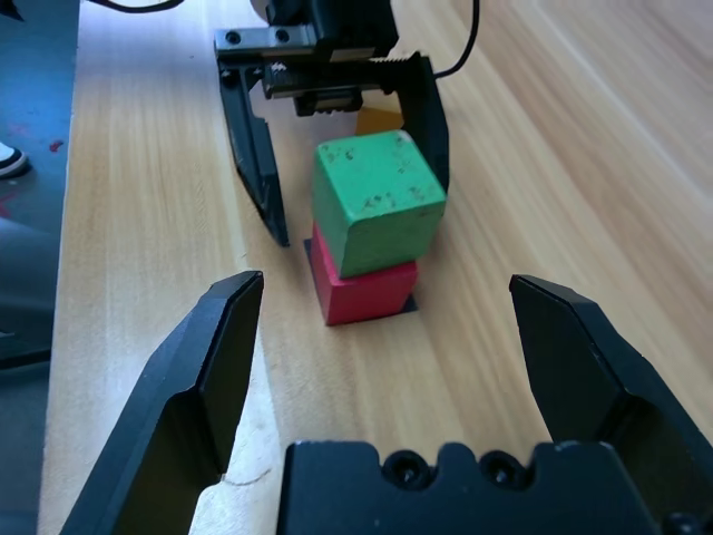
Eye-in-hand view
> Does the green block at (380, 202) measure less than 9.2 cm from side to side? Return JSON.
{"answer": true}
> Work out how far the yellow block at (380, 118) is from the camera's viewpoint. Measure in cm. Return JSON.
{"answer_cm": 25.8}
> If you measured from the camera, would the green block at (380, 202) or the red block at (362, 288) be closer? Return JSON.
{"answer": "green block"}
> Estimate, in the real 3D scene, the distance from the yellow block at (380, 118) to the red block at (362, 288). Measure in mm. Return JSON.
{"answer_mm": 117}
